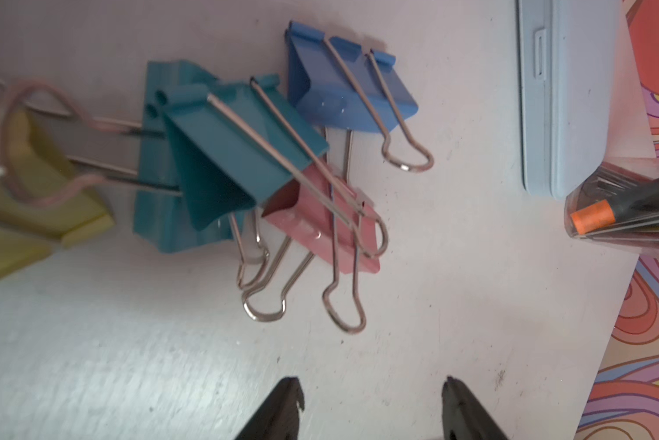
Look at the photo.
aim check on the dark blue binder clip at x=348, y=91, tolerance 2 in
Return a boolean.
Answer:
false
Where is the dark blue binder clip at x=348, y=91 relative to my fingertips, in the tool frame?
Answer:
0.3 in to the left, 3.2 in up, 2.2 in forward
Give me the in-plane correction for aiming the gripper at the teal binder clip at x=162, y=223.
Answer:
2.3 in to the left, 2.1 in up
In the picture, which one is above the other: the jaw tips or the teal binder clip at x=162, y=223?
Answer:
the teal binder clip at x=162, y=223
